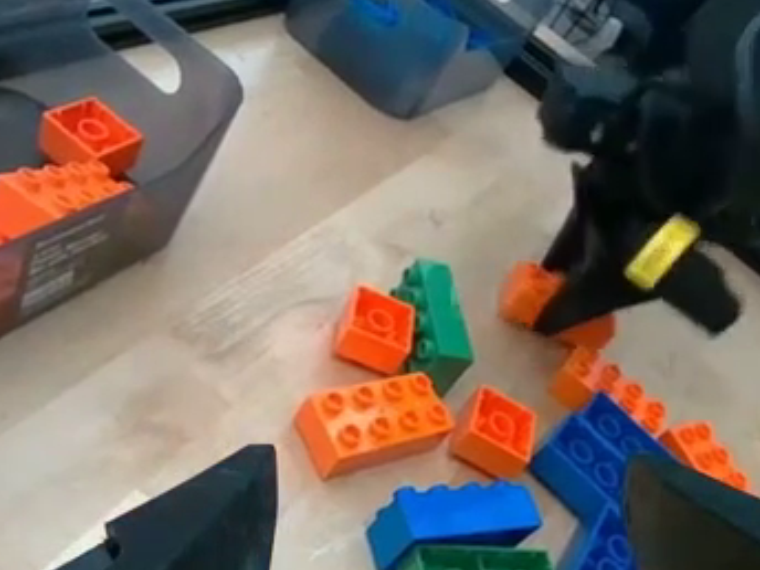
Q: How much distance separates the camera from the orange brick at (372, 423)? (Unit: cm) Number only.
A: 30.6
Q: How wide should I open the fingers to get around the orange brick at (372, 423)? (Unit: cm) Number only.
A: 3.5
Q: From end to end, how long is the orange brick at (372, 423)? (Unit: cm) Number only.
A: 6.5
